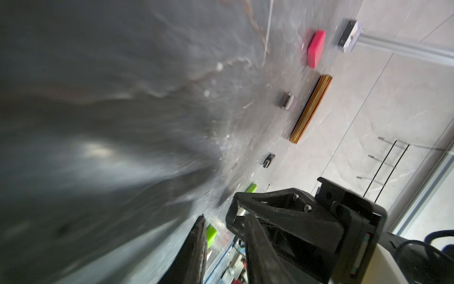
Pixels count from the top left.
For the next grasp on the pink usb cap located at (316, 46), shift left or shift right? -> right
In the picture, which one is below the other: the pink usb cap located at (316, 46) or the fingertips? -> the fingertips
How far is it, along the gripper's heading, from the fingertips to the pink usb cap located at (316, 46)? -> 10.5 cm
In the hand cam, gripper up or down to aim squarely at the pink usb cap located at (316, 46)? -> up
